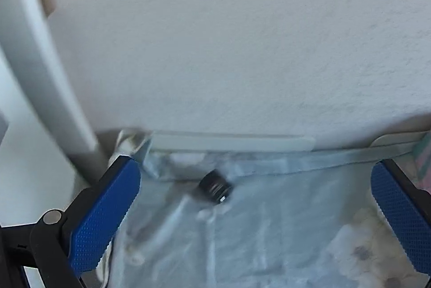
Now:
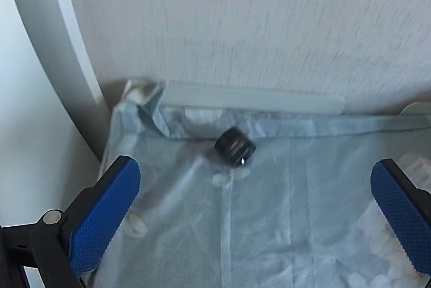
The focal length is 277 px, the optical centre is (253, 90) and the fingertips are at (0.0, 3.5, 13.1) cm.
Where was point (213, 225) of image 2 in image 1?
[199, 253]
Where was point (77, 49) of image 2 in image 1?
[72, 107]
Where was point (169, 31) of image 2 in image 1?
[153, 90]
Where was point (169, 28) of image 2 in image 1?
[153, 87]
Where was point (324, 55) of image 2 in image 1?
[291, 105]
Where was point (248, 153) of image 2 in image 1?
[228, 191]
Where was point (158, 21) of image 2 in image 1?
[142, 84]
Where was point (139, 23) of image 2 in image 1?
[125, 86]
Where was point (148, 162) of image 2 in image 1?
[142, 201]
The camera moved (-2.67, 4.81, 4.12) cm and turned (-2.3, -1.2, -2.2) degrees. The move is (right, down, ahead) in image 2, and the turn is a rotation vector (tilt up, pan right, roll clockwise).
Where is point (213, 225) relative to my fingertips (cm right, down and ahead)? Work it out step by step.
Match in image 1: (199, 253)
Lens distortion: too large to triangulate
Estimated depth ≈ 29.2 cm
Right of the camera ≈ -4.6 cm
Down from the camera ≈ 15.6 cm
Offset = (right, down, depth) - fingertips = (-4.6, 15.6, 29.2) - (0.0, 3.5, 13.1) = (-4.6, 12.1, 16.1) cm
Is that point where the fingertips would close? no
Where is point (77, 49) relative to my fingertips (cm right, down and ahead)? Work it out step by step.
Match in image 1: (72, 107)
Lens distortion: too large to triangulate
Estimated depth ≈ 27.0 cm
Right of the camera ≈ -20.3 cm
Down from the camera ≈ -4.8 cm
Offset = (right, down, depth) - fingertips = (-20.3, -4.8, 27.0) - (0.0, 3.5, 13.1) = (-20.3, -8.3, 13.9) cm
Is that point where the fingertips would close? no
